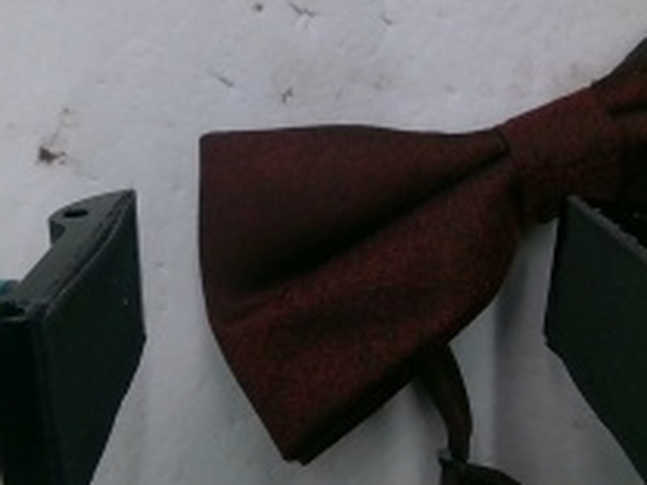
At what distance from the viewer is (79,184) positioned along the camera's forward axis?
0.434 feet

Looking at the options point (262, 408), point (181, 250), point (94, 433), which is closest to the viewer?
point (94, 433)

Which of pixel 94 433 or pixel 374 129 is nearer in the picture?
pixel 94 433

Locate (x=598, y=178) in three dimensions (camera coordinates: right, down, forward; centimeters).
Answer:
(3.8, -0.9, 9.6)

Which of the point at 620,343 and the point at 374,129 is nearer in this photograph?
the point at 620,343

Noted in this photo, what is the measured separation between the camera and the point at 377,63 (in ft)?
0.42

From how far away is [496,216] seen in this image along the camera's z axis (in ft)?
0.34

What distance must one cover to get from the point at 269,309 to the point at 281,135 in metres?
0.03

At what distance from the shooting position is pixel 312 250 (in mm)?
108

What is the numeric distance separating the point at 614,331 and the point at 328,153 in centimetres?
5.1

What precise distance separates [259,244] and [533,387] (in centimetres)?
5.1

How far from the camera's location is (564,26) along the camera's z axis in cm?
12.6

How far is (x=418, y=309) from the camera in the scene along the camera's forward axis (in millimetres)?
101

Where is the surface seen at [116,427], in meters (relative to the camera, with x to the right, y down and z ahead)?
(-0.038, 0.034, 0.123)

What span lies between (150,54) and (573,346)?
9.6cm

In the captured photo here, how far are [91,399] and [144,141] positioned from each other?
0.216 feet

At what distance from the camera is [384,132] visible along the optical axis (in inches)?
4.44

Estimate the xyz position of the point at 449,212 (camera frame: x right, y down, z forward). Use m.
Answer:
(0.018, -0.005, 0.102)

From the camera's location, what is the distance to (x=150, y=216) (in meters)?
0.13

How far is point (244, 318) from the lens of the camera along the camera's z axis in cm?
10.9

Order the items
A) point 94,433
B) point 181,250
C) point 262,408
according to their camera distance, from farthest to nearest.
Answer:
point 181,250
point 262,408
point 94,433

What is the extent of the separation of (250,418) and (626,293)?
2.66 inches

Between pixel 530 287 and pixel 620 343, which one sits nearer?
pixel 620 343
